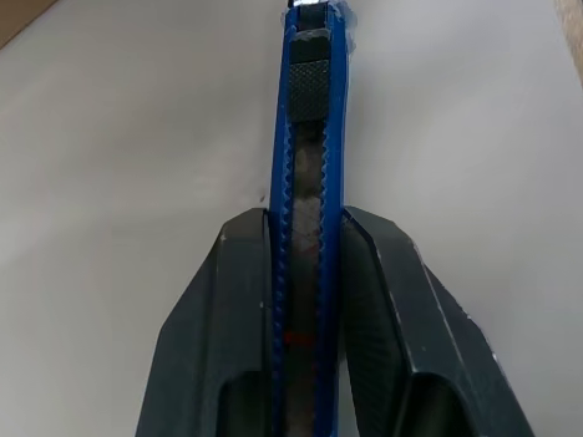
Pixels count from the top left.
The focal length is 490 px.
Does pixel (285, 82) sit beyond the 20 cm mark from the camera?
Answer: No.
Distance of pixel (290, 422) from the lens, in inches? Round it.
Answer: About 3 in.
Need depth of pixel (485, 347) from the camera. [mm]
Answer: About 66 mm.
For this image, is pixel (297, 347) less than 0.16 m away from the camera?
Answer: Yes.
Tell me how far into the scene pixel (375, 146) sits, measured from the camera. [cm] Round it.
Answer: About 11 cm.
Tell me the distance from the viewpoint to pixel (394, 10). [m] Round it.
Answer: About 0.11 m.
